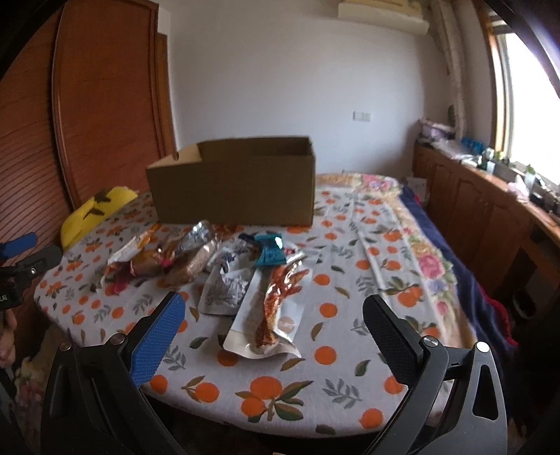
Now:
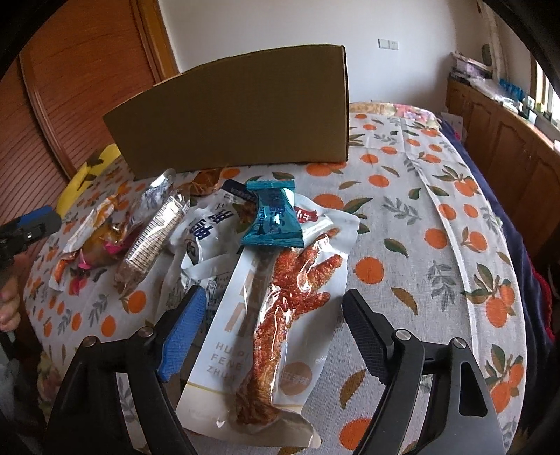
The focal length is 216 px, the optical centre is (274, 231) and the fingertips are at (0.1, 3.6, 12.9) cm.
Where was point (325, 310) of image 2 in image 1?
[299, 294]
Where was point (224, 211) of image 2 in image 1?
[242, 249]
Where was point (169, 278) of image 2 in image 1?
[210, 281]
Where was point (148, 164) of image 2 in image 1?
[174, 214]
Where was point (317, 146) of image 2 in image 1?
[293, 214]
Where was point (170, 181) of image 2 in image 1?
[207, 228]
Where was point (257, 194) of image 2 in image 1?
[261, 241]
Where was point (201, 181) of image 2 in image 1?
[221, 231]
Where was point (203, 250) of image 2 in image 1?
[230, 268]
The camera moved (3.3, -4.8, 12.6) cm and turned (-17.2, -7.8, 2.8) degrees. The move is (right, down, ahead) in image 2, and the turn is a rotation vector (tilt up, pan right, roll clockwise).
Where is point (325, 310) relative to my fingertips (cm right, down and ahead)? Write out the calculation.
Match in image 1: (299, 294)
Lens distortion: small
Corrected for the turn = (299, 294) rotated by (17.2, 7.8, -2.8) degrees = (330, 226)
Parallax in y = 226 − 310 = -84 px
Pixels from centre = 226 − 231 = -5 px
Depth = (focal length × move down − pixels from centre × move ahead) / parallax = (216 × (-4.8) − (-5) × 12.6) / (-84) = (-1036.8 − (-63)) / (-84) = -973.8 / (-84) = 11.6 cm
Right of the camera ≈ 2.9 cm
Down from the camera ≈ 4.5 cm
Offset = (right, down, depth) − fingertips = (2.9, 4.5, 11.6) − (0.1, 3.6, 12.9) = (2.8, 0.9, -1.3) cm
Would the fingertips close on that exact spot? maybe
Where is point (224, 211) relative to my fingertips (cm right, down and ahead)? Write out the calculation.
Match in image 1: (242, 249)
Lens distortion: small
Corrected for the turn = (242, 249) rotated by (17.2, 7.8, -2.8) degrees = (271, 184)
Parallax in x = 271 − 224 = 47 px
Pixels from centre = 271 − 274 = -3 px
Depth = (focal length × move right − pixels from centre × move ahead) / parallax = (216 × 3.3 − (-3) × 12.6) / 47 = (712.8 − (-37.8)) / 47 = 750.6 / 47 = 16.0 cm
Right of the camera = (x − centre x) × depth / focal length = (224 − 274) × 16.0 / 216 = -3.7 cm
Down from the camera = (y − centre y) × depth / focal length = (211 − 231) × 16.0 / 216 = -1.5 cm
Offset = (right, down, depth) − fingertips = (-3.7, -1.5, 16.0) − (0.1, 3.6, 12.9) = (-3.8, -5.1, 3.1) cm
Would the fingertips close on that exact spot? no
